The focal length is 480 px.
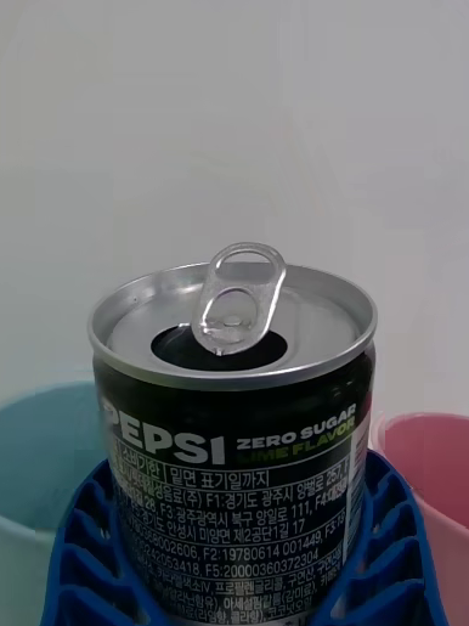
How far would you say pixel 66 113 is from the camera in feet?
0.945

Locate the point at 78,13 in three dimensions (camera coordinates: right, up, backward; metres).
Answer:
(-0.092, 0.177, -0.277)

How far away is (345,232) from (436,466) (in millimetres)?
212

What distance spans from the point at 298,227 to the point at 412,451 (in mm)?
203

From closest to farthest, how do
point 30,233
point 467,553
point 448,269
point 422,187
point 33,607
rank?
point 33,607, point 467,553, point 30,233, point 422,187, point 448,269

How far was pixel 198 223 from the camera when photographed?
355 mm

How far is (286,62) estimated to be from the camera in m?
0.349

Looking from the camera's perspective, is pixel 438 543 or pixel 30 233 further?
pixel 30 233

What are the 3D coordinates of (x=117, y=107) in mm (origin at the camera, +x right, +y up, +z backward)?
(-75, 131, -301)

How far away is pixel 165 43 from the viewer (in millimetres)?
304

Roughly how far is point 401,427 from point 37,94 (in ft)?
1.107

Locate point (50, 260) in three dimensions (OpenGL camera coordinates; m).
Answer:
(-0.119, 0.034, -0.311)

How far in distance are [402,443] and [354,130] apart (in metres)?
0.259

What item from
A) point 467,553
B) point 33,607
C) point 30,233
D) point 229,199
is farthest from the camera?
point 229,199

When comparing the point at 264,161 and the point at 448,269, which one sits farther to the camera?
the point at 448,269

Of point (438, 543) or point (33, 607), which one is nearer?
point (33, 607)

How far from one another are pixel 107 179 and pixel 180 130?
6.1 cm

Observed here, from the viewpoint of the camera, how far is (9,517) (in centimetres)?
31.6

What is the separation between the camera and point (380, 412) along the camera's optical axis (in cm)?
52.9

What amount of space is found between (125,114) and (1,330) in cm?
16.0

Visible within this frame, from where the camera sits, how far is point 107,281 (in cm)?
33.4

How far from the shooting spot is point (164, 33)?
0.302 metres

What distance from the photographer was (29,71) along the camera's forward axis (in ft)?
0.894
